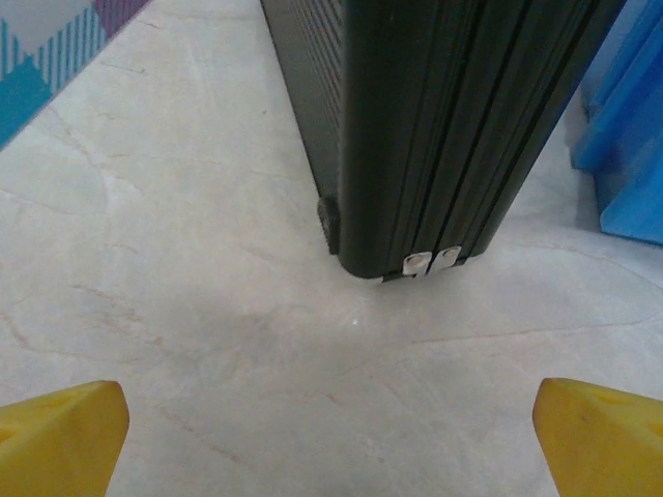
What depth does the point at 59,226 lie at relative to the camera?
0.671 feet

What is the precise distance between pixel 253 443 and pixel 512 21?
149mm

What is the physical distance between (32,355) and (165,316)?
0.055 m

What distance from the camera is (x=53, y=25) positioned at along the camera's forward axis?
33.0 centimetres

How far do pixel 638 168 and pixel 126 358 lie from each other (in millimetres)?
219

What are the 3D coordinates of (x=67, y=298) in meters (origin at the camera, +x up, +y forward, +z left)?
(-0.022, 0.182, 0.116)

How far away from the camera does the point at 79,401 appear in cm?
7.8

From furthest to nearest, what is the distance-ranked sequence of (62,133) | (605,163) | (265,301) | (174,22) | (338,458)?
(174,22) → (62,133) → (605,163) → (265,301) → (338,458)

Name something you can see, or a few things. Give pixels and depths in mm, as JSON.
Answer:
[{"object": "tray", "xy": [631, 134], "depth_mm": 178}]

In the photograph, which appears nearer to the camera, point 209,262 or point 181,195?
point 209,262

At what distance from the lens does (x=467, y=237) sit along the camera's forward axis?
152mm

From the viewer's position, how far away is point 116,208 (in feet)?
0.691

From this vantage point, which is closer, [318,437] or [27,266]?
[318,437]

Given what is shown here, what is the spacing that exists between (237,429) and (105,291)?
89 millimetres

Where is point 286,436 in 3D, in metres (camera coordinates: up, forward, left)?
(-0.069, 0.149, 0.014)

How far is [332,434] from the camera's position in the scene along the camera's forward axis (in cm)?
14.9

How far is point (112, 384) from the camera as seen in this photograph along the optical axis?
3.49 inches

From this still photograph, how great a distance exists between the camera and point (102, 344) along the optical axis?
169 millimetres
